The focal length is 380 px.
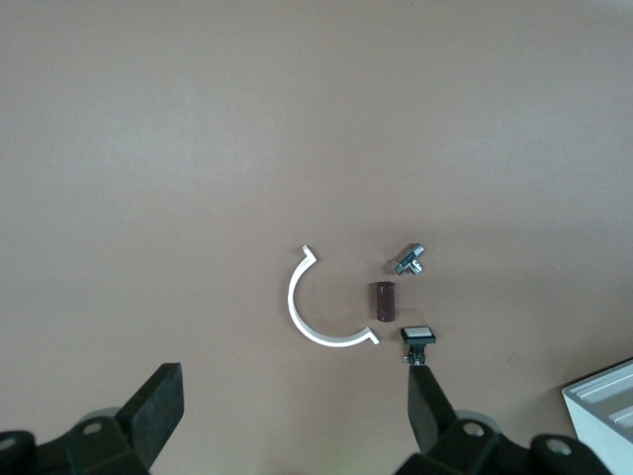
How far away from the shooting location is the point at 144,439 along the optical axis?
0.396 ft

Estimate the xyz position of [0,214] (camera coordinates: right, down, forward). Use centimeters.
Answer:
(-49.7, -4.3, 59.2)

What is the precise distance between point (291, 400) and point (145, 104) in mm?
535

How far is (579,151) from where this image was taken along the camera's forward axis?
61.9 cm

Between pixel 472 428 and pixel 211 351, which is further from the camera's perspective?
pixel 211 351

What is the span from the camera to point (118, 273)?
61.5cm

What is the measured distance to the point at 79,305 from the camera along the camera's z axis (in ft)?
2.032

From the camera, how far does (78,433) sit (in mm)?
104

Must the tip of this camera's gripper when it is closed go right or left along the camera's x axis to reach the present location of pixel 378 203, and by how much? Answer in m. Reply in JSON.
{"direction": "right", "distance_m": 0.105}

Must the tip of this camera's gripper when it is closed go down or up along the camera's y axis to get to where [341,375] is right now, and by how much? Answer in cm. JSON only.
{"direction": "down", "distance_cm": 16.8}

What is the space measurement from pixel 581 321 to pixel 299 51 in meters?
0.653

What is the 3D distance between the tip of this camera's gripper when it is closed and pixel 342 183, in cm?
47.4

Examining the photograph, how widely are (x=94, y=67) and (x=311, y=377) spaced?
23.41 inches

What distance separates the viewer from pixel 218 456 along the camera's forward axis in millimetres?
671

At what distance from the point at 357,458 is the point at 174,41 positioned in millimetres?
754

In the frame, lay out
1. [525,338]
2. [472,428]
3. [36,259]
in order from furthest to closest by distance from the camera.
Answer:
[525,338]
[36,259]
[472,428]

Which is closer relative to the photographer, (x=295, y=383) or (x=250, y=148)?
(x=250, y=148)

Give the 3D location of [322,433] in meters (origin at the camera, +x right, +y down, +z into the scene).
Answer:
(0.006, 0.339, 0.673)

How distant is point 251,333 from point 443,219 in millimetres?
369

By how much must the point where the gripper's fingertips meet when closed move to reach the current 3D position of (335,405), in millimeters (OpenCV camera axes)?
(38, 223, 502)

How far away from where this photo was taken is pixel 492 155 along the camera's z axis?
0.614 m

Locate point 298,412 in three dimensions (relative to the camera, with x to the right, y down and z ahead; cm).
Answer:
(-3.7, 29.7, 66.5)

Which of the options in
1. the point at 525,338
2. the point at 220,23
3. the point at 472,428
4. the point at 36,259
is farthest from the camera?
the point at 525,338

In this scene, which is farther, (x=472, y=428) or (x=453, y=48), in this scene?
(x=453, y=48)

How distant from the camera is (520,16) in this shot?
0.584 meters

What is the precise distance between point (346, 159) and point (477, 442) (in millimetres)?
537

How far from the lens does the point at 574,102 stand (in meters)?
0.607
